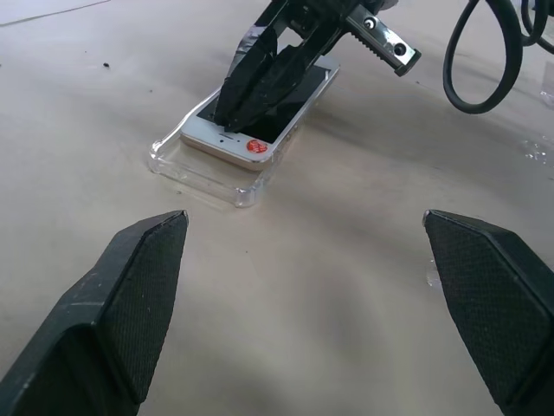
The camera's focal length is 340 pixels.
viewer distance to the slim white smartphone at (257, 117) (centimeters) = 18
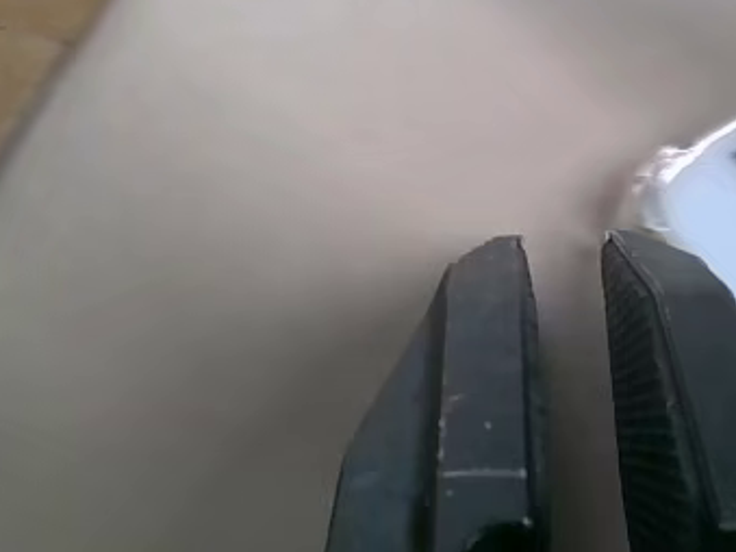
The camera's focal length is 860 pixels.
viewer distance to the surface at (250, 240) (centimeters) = 11
